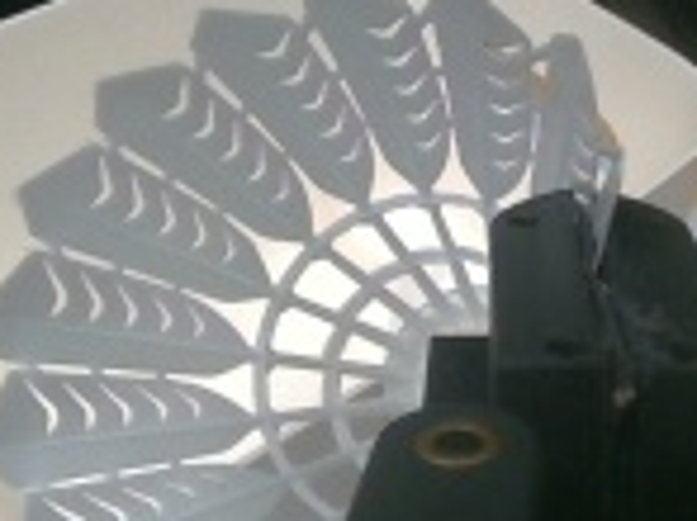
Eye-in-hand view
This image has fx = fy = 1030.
pixel x=82, y=2 or pixel x=547, y=376 nearer to camera
=> The closer one is pixel x=547, y=376.
Need depth of pixel x=59, y=68 from the camera.
=> I'd say 34.9 centimeters.
Please compute the straight-line distance between pixel x=538, y=319 and pixel x=82, y=2.
=> Around 28.7 centimeters.
Which one is less deep in the scene, pixel x=405, y=471 or pixel x=101, y=44?
=> Pixel x=405, y=471 is closer to the camera.
From the camera, how far is pixel x=680, y=433?
=> I'd estimate 7.7 centimeters.
Estimate the real-world distance between pixel x=405, y=471 and pixel x=59, y=68.
=> It's about 30.5 centimeters.
Not the pixel distance, the real one: how far is pixel x=547, y=376 from pixel x=101, y=44?
=> roughly 30.2 centimeters
